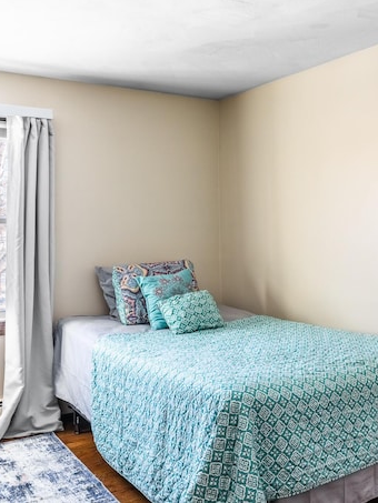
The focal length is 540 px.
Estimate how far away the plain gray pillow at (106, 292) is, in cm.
388.3
